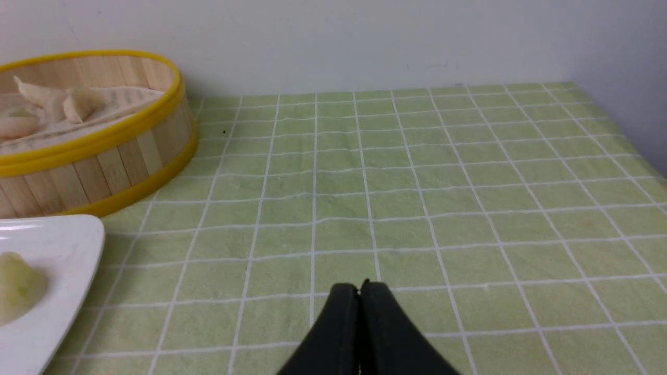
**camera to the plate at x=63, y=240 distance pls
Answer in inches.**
In this image, the depth of the plate at x=63, y=240 is roughly 14.3 inches.

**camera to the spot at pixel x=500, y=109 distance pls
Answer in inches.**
In this image, the depth of the spot at pixel x=500, y=109 is roughly 22.2 inches.

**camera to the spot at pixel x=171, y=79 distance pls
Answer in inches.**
In this image, the depth of the spot at pixel x=171, y=79 is roughly 20.7 inches.

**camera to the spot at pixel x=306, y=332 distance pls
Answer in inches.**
In this image, the depth of the spot at pixel x=306, y=332 is roughly 11.9 inches.

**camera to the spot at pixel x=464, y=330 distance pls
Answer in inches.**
In this image, the depth of the spot at pixel x=464, y=330 is roughly 11.9 inches.

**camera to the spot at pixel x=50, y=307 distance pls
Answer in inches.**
In this image, the depth of the spot at pixel x=50, y=307 is roughly 12.5 inches.

